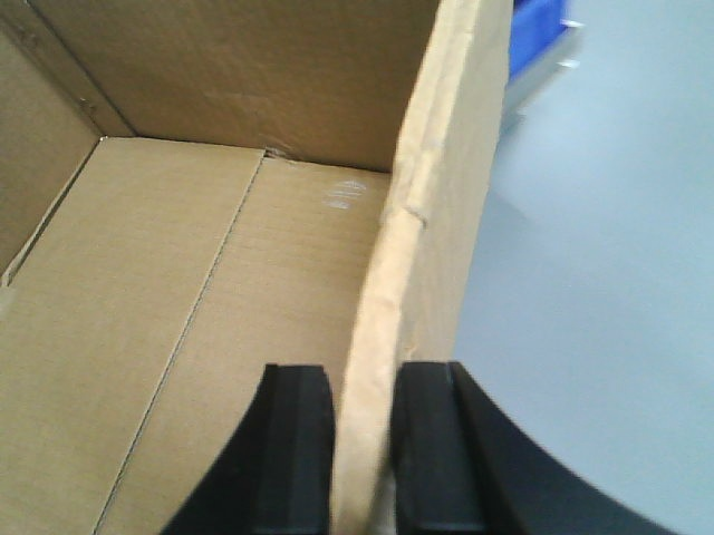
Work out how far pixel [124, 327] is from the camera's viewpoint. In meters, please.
0.322 metres
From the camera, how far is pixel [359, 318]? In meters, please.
0.097 metres
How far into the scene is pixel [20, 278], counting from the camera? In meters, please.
0.356 metres
